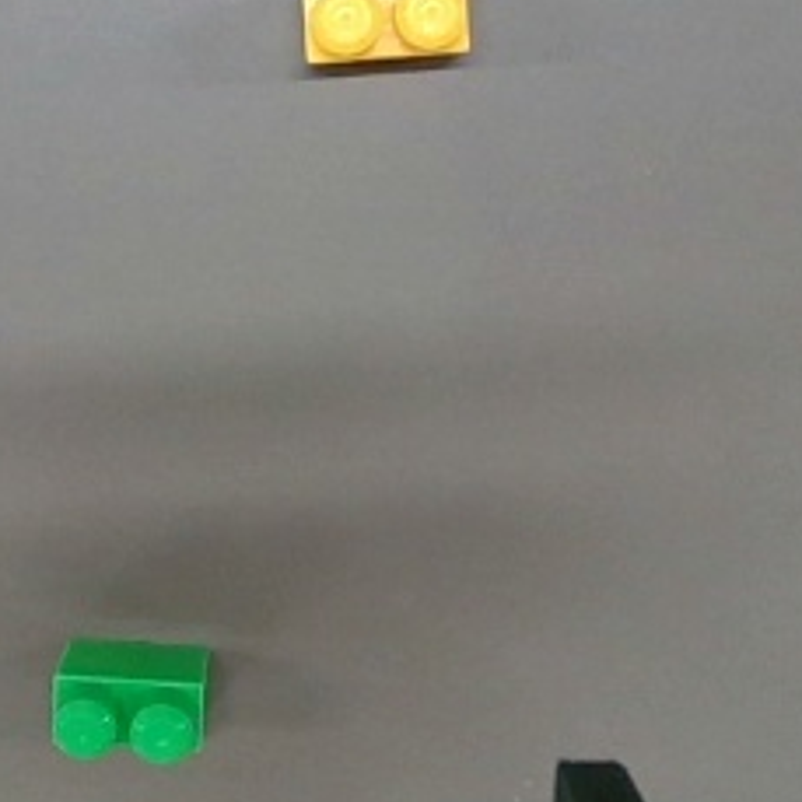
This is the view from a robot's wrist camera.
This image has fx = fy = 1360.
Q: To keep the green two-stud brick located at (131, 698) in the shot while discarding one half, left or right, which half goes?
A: right
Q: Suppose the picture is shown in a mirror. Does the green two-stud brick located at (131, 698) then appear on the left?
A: no
